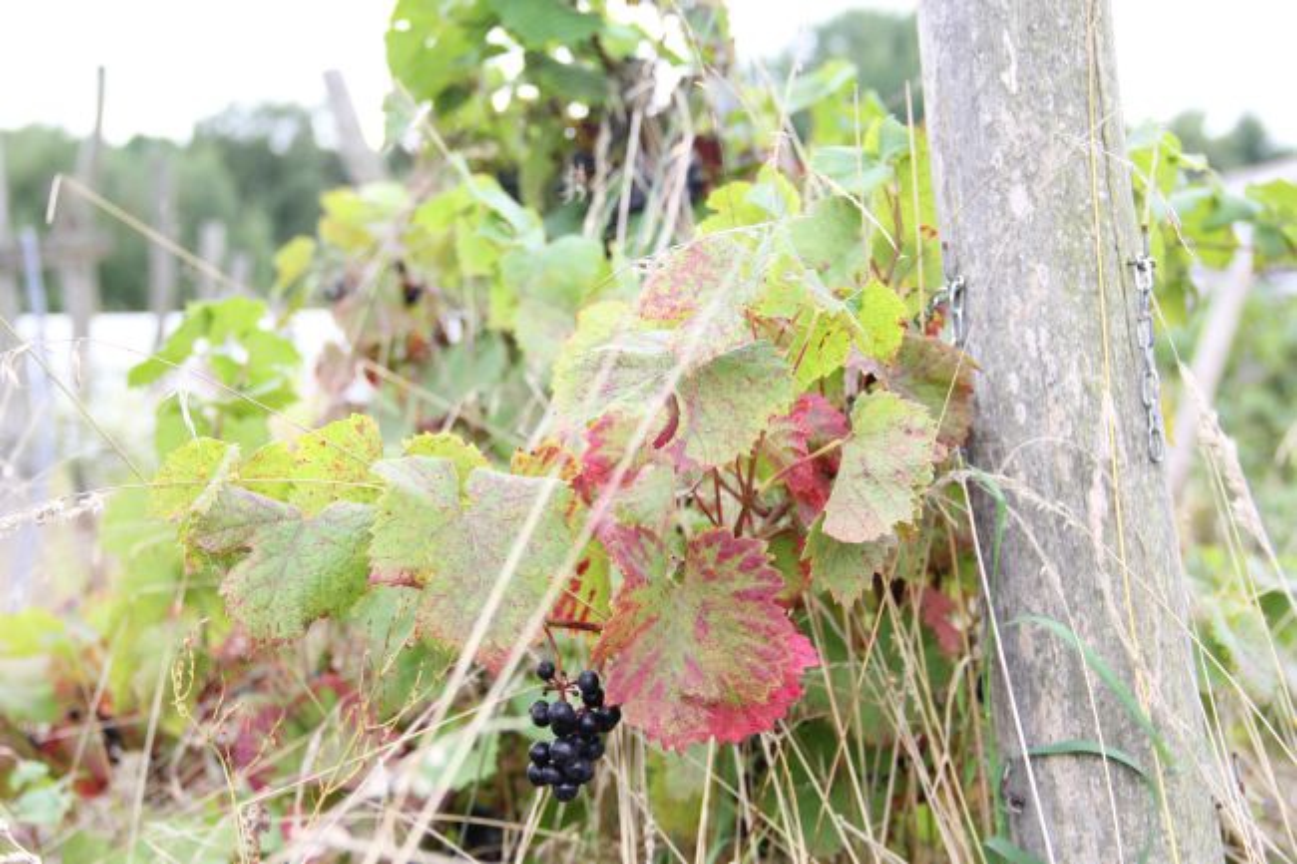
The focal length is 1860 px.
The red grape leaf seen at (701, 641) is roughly 12.0 cm across.
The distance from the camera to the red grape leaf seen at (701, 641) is 96.7 cm.
